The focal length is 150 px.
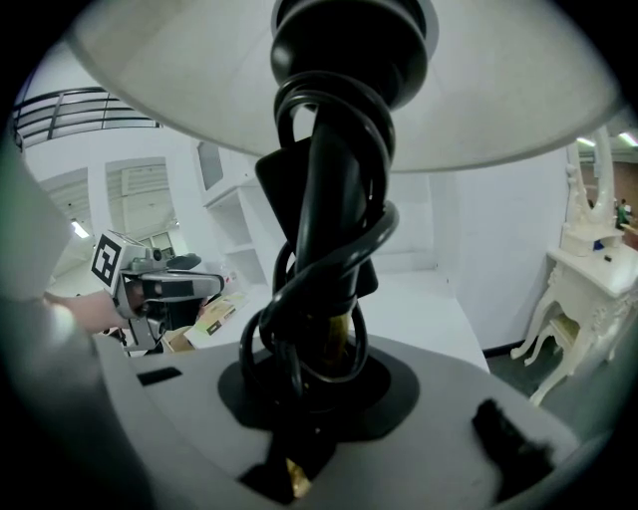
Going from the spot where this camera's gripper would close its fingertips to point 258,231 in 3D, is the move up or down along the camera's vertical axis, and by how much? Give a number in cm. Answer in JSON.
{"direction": "up", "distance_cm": 15.2}

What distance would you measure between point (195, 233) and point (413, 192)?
1642 mm

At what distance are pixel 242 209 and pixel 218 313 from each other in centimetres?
46.7

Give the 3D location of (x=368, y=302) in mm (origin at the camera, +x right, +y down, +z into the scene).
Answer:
(162, 166, 495)

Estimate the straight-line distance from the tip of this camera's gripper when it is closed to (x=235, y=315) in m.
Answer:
0.639

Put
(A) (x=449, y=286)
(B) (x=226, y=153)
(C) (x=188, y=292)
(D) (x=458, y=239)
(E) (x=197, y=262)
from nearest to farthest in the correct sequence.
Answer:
1. (C) (x=188, y=292)
2. (D) (x=458, y=239)
3. (A) (x=449, y=286)
4. (B) (x=226, y=153)
5. (E) (x=197, y=262)

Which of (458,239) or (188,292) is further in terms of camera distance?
(458,239)

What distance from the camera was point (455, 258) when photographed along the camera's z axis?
1.209 feet

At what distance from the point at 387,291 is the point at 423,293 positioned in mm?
128

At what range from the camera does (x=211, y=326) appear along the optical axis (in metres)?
0.491

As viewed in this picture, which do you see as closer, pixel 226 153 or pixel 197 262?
pixel 226 153

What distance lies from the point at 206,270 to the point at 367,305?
148.3cm

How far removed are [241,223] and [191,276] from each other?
0.781 metres

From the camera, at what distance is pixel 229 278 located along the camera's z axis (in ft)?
2.290

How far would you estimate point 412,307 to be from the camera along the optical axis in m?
0.414

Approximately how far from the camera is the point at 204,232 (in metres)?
1.088

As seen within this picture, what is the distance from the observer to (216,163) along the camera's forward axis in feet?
1.749

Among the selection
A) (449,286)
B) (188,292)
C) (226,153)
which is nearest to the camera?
(188,292)

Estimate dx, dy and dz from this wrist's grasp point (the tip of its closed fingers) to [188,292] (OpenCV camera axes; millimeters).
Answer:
(-158, -6, 42)

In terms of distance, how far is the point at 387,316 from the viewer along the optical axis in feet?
1.344

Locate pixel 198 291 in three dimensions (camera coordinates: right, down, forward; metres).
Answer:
(-0.156, 0.047, 0.157)

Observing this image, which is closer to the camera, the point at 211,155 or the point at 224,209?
the point at 211,155

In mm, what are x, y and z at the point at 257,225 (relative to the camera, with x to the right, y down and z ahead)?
(-277, -125, 617)

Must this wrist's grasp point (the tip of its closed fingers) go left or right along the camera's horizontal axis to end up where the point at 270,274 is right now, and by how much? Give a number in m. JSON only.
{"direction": "left", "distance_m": 0.227}

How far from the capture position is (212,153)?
0.522 meters

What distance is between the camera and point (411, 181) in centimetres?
51.8

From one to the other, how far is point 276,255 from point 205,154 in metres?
0.615
